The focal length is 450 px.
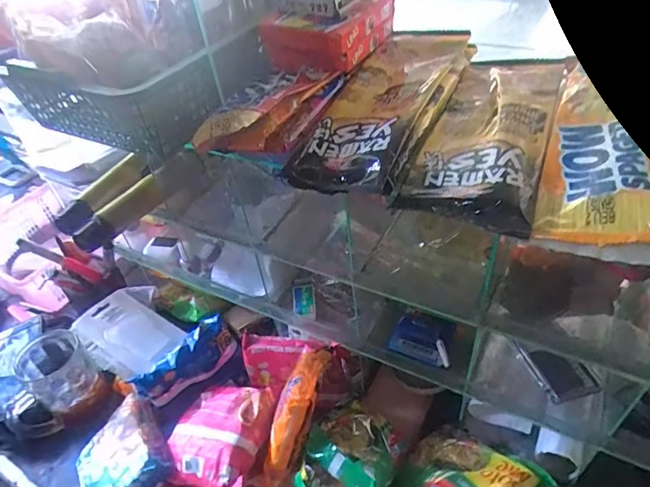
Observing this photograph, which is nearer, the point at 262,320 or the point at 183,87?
the point at 183,87

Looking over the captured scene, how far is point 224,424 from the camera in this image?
1.670ft

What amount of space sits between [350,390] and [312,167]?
0.345 m

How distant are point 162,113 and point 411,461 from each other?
443 millimetres

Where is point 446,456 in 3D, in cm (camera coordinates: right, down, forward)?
(13.0, 22.8, 47.9)

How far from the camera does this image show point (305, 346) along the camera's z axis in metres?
0.551

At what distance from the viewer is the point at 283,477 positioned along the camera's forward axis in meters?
0.492

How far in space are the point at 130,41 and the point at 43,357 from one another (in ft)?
1.432

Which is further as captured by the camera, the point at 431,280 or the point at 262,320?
the point at 262,320

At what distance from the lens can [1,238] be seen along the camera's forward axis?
917 mm

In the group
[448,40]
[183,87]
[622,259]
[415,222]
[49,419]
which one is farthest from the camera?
[49,419]

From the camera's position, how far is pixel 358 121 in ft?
1.318

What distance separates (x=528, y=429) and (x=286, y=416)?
279 mm

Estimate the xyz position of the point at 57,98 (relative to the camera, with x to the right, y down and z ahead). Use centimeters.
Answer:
(-27.1, -14.7, 45.1)

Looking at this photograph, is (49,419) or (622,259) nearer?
(622,259)

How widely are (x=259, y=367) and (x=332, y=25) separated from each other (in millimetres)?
406

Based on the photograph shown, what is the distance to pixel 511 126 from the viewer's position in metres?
0.373

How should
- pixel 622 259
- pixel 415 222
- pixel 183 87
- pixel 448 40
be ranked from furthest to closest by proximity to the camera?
pixel 415 222 → pixel 448 40 → pixel 183 87 → pixel 622 259

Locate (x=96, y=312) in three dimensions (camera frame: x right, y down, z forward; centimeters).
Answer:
(-34.4, 10.4, 67.0)

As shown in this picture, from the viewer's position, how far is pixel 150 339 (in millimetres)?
661

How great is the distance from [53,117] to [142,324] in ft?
1.023

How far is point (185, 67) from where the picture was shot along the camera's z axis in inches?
15.77

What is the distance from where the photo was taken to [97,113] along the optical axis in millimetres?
426
